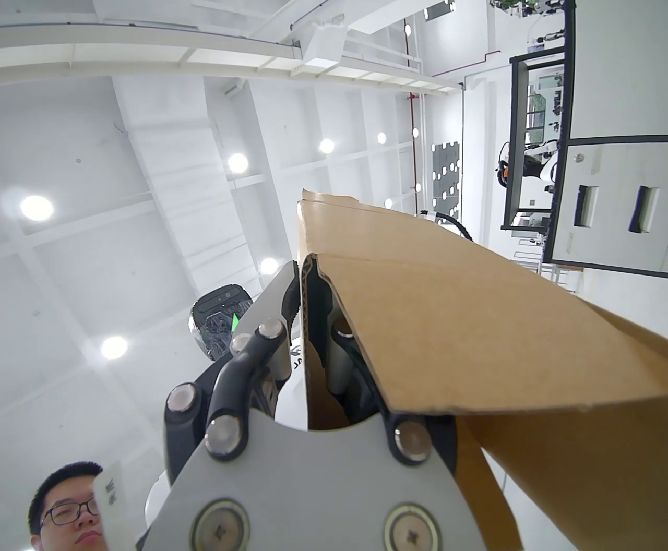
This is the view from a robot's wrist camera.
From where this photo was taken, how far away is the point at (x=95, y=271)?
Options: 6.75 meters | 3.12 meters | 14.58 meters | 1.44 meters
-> 3.12 meters
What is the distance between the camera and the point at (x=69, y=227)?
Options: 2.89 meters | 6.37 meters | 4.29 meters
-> 2.89 meters
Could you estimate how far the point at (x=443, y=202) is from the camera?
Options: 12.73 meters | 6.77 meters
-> 6.77 meters
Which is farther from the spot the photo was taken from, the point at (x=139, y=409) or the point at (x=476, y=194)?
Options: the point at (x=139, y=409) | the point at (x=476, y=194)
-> the point at (x=476, y=194)
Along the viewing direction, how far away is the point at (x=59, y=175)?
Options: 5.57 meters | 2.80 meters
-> 2.80 meters
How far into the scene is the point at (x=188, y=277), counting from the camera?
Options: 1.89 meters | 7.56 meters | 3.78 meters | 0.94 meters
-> 3.78 meters
